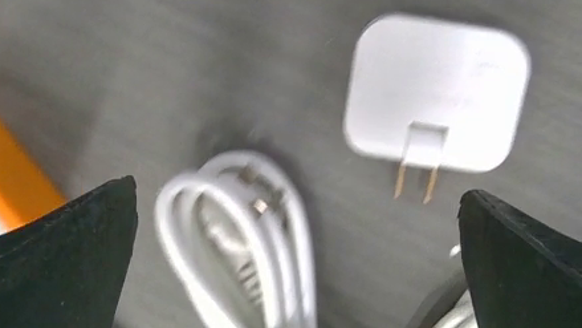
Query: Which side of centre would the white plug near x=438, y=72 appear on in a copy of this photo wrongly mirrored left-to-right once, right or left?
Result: left
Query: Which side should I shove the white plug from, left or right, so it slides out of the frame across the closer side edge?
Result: left
